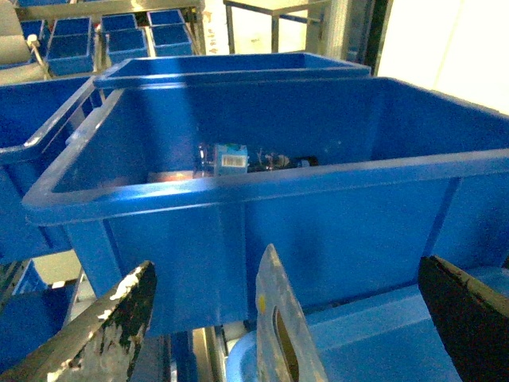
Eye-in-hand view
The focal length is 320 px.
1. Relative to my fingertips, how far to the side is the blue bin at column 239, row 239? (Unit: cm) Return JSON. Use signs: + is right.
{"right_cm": -2.6}
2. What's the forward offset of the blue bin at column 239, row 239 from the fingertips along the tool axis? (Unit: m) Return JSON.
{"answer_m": 0.134}
